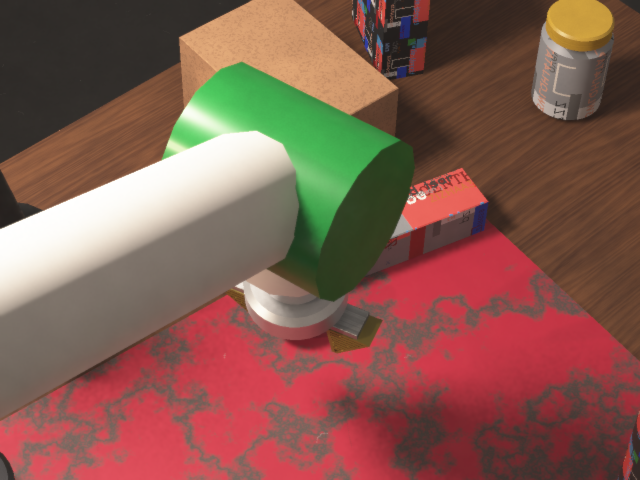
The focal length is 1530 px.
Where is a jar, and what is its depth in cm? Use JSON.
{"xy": [573, 59], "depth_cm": 126.4}
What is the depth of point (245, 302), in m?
1.04
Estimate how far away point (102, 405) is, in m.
1.12
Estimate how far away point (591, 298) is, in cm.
119.6
